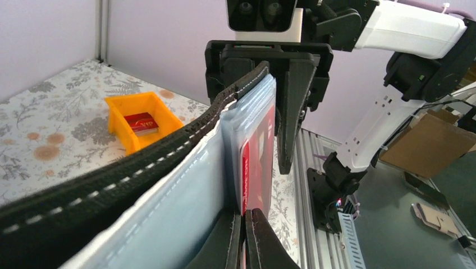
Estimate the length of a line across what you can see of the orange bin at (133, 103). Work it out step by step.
Physical span ≈ 14.0 cm
Edges: (109, 131), (163, 102)
Span in the image = sqrt((163 - 109)^2 + (131 - 102)^2) = 61 px
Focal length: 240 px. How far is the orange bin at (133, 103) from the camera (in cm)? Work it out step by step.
Distance from the camera = focal length * physical span / span in the image = 240 * 14.0 / 61 = 55.1 cm
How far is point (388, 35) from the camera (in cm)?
29.0
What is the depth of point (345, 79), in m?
0.771
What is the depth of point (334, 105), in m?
0.830
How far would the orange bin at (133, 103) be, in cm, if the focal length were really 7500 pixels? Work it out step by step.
Distance from the camera = focal length * physical span / span in the image = 7500 * 14.0 / 61 = 1721.3 cm
